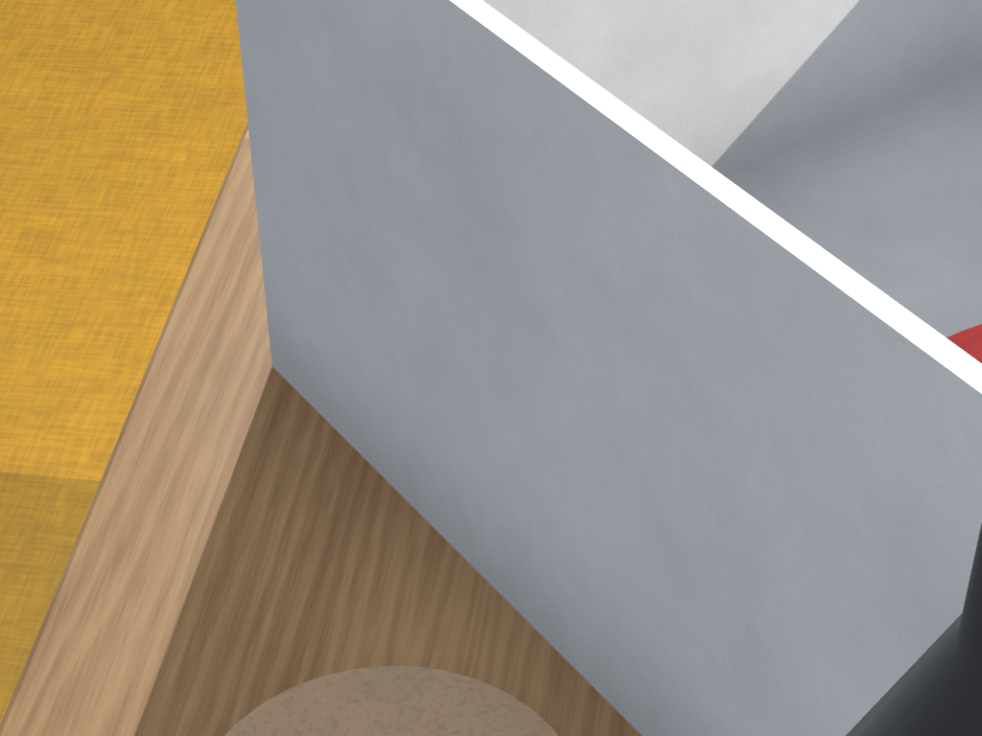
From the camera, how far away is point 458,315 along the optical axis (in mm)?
570

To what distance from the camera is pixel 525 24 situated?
0.664 m

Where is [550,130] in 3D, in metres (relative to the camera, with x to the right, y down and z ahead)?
(0.013, -0.050, 0.498)

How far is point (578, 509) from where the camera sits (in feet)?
1.824

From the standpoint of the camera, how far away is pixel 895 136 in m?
0.765

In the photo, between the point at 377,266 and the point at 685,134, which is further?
the point at 685,134

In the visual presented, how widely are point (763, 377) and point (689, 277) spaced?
0.085 feet

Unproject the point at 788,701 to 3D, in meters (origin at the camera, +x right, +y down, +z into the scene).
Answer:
(0.064, 0.071, 0.507)

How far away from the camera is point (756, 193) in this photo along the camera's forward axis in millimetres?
742

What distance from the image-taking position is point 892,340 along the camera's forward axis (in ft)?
1.395

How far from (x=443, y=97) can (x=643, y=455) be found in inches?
3.64

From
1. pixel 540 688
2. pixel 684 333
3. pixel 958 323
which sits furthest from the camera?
pixel 958 323

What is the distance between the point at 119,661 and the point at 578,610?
118mm

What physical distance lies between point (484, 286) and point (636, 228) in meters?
0.075

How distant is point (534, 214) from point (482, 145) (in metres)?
0.021

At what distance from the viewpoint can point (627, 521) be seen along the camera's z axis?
0.538 m

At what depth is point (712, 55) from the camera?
2.354ft

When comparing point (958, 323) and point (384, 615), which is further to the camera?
point (958, 323)

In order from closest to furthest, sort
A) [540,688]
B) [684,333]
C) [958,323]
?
[684,333], [540,688], [958,323]

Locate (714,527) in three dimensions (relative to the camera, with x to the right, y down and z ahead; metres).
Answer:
(0.048, 0.034, 0.505)

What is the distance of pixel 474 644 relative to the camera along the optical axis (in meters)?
0.599

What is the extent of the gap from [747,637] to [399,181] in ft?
0.462
